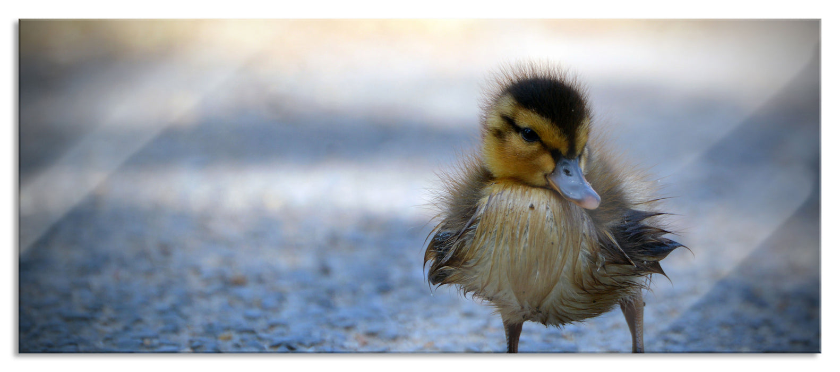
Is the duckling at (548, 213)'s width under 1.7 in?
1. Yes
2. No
2.
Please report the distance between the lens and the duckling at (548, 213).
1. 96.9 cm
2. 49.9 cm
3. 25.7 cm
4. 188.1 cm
3.
